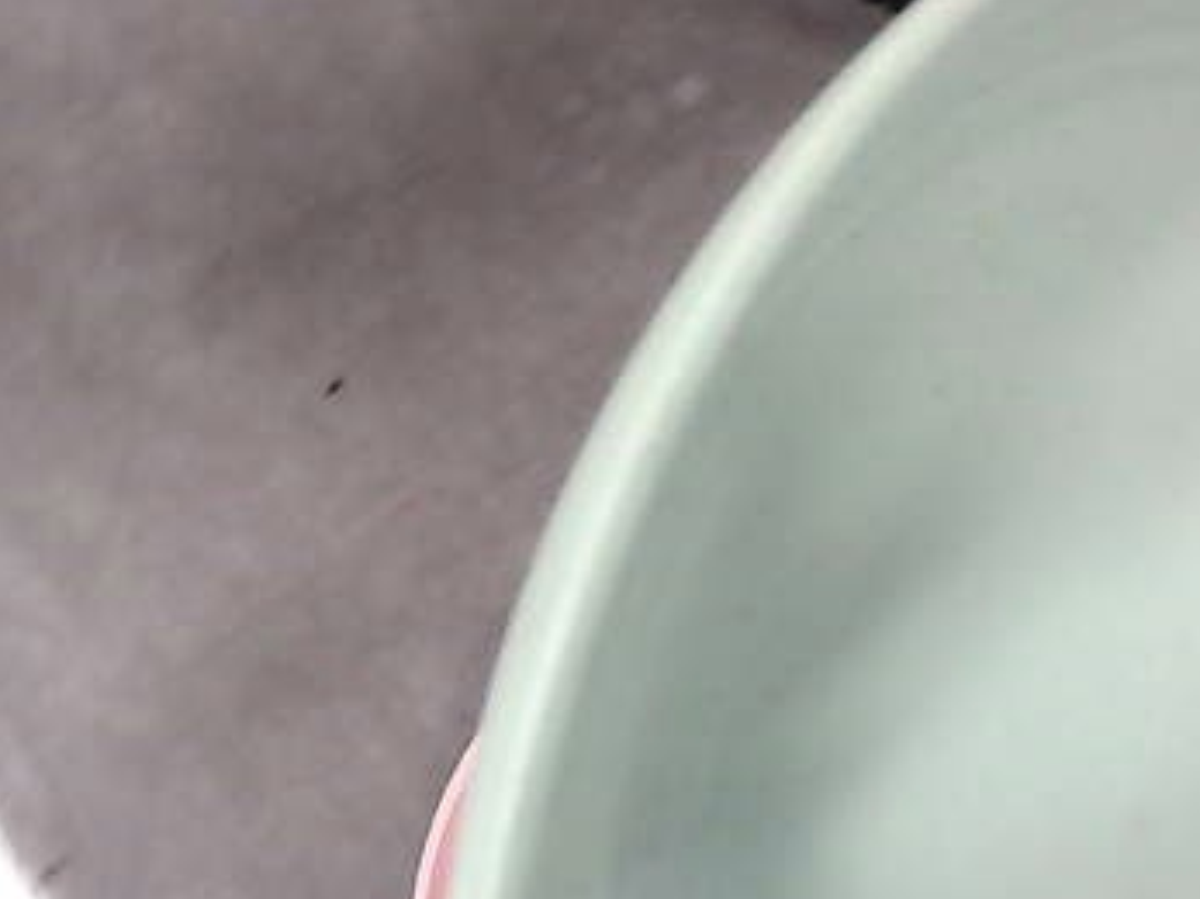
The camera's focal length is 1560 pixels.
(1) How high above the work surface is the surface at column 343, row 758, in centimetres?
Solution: It's 0.0 centimeters up.
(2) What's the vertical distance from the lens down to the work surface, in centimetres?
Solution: The camera is at 41.9 centimeters.
